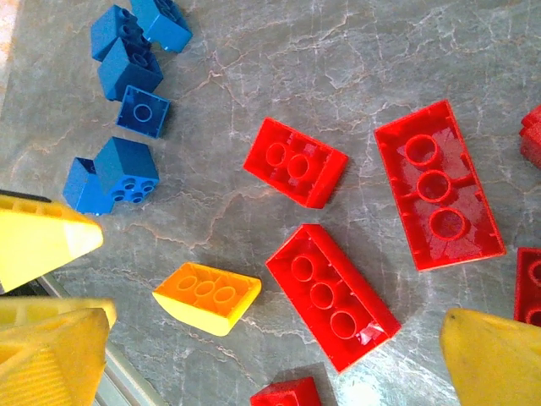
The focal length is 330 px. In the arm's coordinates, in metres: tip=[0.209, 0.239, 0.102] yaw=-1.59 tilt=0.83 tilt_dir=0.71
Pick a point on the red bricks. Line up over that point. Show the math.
Red bricks: at (332, 294)
Where the gripper would land: (364, 294)
Error right in the picture ≈ -0.018 m
Error up in the picture ≈ -0.002 m
Picture right, in the arm's axes = (cos(yaw), sin(yaw)) = (cos(-1.59), sin(-1.59)) = (-0.019, -1.000)
Picture up, in the arm's axes = (-sin(yaw), cos(yaw)) = (1.000, -0.019)
Move = error right × picture right + error up × picture up = -0.018 × (-0.019, -1.000) + (-0.002) × (1.000, -0.019) = (-0.002, 0.018) m
Target = tip + move = (0.209, 0.239) + (-0.002, 0.018) = (0.207, 0.257) m
Length of the move = √((-0.002)² + 0.018²) = 0.018 m
Lined up already (within 0.02 m)? 0.018 < 0.02, so yes
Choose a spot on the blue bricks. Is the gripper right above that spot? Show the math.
Blue bricks: at (127, 68)
Where the gripper would land: (364, 294)
Error right in the picture ≈ -0.175 m
Error up in the picture ≈ 0.156 m
Picture right, in the arm's axes = (cos(yaw), sin(yaw)) = (cos(-1.59), sin(-1.59)) = (-0.019, -1.000)
Picture up, in the arm's axes = (-sin(yaw), cos(yaw)) = (1.000, -0.019)
Move = error right × picture right + error up × picture up = -0.175 × (-0.019, -1.000) + 0.156 × (1.000, -0.019) = (0.159, 0.172) m
Target = tip + move = (0.209, 0.239) + (0.159, 0.172) = (0.368, 0.411) m
Length of the move = √(0.159² + 0.172²) = 0.234 m
Lined up (within 0.02 m)? 0.234 ≥ 0.02, so no
